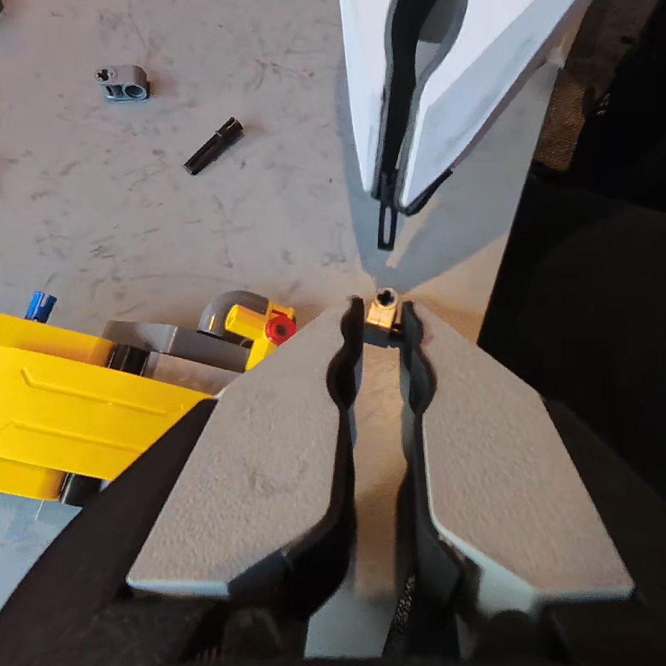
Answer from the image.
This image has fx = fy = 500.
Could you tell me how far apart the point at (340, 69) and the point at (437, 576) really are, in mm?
172 mm
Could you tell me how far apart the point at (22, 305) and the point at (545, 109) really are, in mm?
183 mm
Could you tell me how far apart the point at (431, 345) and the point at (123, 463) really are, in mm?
75 mm
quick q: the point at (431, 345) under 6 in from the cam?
yes
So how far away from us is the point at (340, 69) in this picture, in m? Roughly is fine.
0.18 m
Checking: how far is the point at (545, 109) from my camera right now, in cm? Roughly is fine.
17 cm
